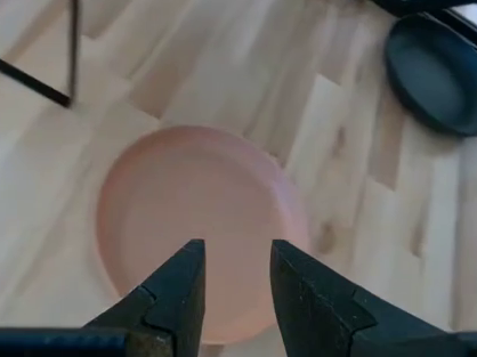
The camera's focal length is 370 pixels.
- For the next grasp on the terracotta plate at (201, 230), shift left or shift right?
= left
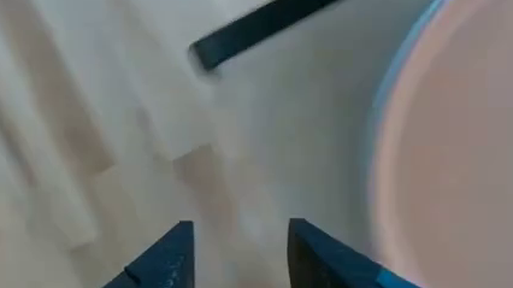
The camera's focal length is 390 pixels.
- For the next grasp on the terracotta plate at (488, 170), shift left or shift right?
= right
